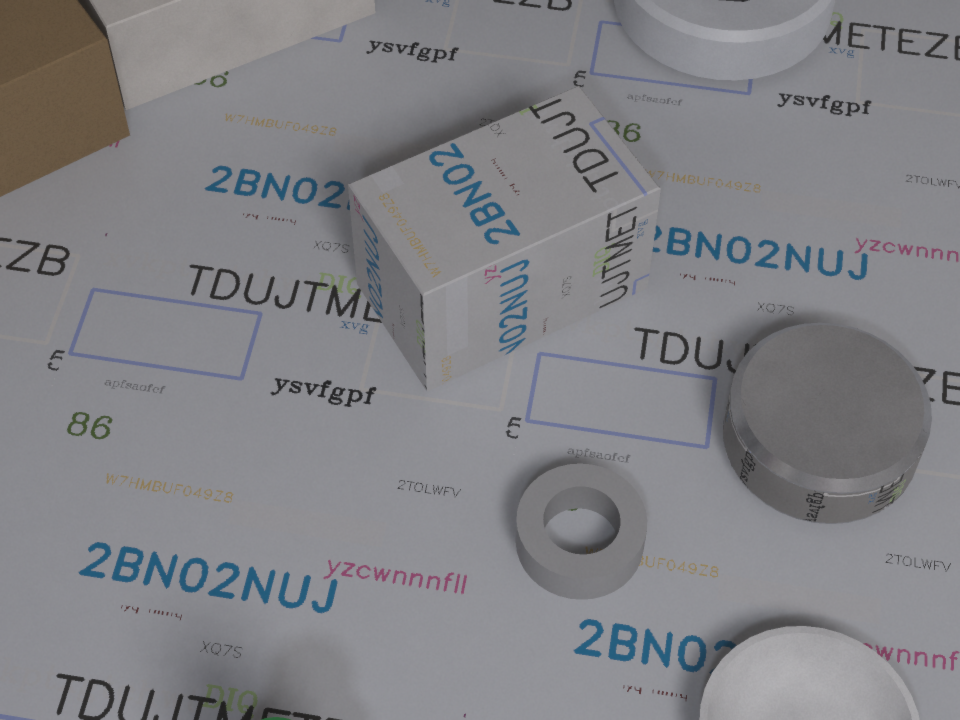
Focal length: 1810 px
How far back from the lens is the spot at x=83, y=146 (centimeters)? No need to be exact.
Roughly 88 centimeters
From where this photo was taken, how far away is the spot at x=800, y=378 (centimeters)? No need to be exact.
Roughly 77 centimeters
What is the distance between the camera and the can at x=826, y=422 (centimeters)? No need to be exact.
Roughly 76 centimeters
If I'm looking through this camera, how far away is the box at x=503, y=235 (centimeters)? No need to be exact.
Roughly 76 centimeters
